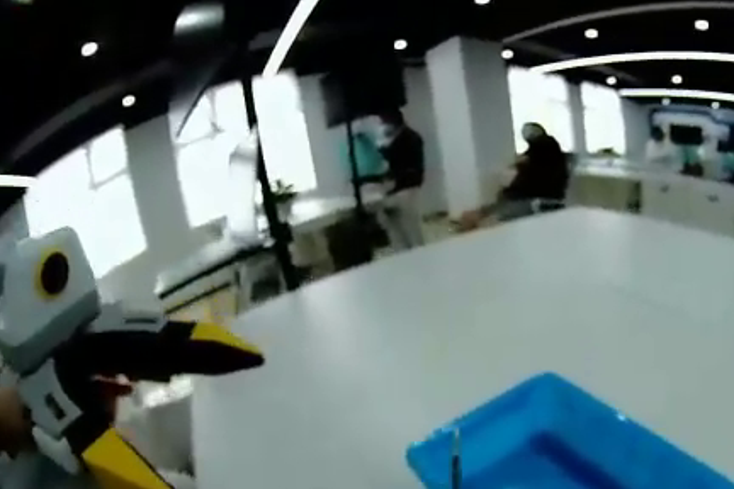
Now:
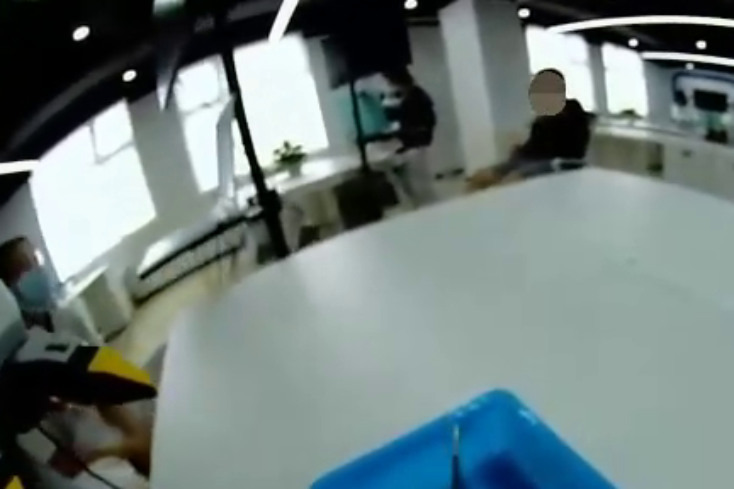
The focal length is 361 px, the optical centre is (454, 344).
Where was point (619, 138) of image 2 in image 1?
[598, 177]
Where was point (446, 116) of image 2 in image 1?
[432, 158]
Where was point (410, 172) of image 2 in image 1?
[400, 213]
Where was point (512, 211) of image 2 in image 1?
[512, 247]
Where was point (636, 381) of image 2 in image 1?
[640, 375]
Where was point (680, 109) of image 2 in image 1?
[657, 145]
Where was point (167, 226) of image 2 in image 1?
[158, 259]
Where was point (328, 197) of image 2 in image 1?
[319, 239]
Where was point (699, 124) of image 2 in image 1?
[675, 159]
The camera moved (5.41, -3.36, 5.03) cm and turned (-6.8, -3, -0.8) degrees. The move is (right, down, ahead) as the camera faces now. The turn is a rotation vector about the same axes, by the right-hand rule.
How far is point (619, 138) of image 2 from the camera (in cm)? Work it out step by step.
In image 1: (598, 177)
Lens distortion: too large to triangulate
Estimated depth ~ 246.5 cm
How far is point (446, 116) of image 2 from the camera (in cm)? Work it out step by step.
In image 1: (432, 158)
Lens distortion: too large to triangulate
Estimated depth ~ 350.6 cm
